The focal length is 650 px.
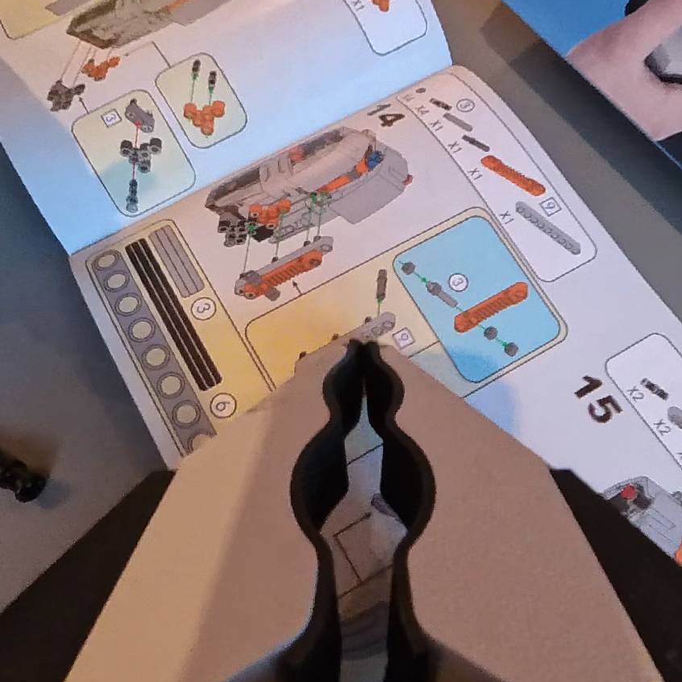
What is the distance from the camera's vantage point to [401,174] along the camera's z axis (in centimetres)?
17.7

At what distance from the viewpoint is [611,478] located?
0.469 ft

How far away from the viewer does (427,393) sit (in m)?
0.113

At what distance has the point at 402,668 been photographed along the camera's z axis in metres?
0.073

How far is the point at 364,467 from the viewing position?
5.80 inches

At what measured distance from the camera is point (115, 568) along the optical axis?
0.258 feet

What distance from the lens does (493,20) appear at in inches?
8.27

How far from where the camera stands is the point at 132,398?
0.164 metres

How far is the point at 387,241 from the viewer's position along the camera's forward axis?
16.9 cm
